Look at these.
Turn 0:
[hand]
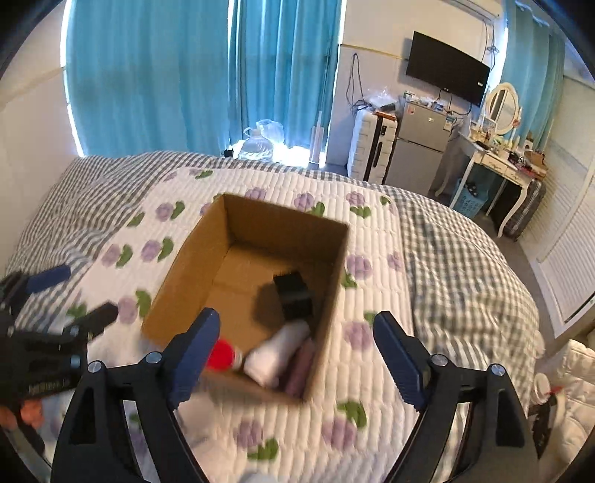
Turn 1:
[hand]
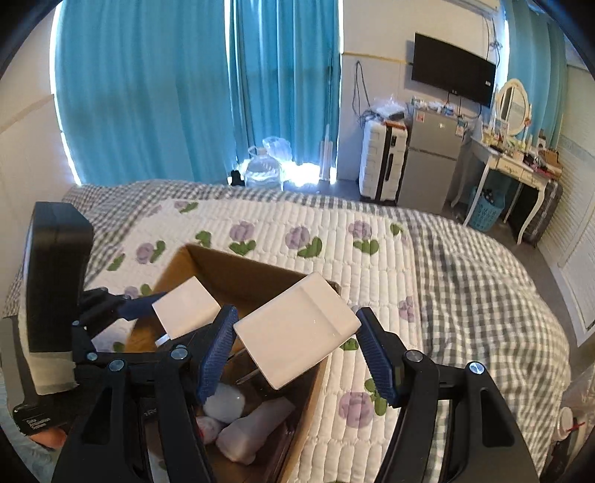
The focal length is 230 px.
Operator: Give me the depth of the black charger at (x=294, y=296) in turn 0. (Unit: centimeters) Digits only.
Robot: 27.7
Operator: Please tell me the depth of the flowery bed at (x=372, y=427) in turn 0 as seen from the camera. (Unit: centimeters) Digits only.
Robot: 22.8
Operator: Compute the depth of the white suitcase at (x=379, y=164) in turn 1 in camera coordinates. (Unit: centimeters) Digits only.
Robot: 157.1
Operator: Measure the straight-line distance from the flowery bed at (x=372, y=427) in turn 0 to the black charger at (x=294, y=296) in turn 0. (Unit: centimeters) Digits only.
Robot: 19.9
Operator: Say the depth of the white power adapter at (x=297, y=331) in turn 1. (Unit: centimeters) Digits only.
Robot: 10.2
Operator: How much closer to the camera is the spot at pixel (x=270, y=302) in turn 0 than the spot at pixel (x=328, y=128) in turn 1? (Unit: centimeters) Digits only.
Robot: 138.9
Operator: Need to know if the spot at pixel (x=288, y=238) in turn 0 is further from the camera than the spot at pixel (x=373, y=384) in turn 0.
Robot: yes
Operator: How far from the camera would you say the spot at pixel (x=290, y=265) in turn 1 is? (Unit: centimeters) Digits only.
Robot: 37.6
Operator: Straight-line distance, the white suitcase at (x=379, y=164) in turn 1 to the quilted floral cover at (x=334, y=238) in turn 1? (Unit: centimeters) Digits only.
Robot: 147.3
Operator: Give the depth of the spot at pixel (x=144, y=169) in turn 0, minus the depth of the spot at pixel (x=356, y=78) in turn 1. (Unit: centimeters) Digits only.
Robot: -91.5
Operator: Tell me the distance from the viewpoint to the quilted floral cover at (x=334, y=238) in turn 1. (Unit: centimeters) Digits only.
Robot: 40.9
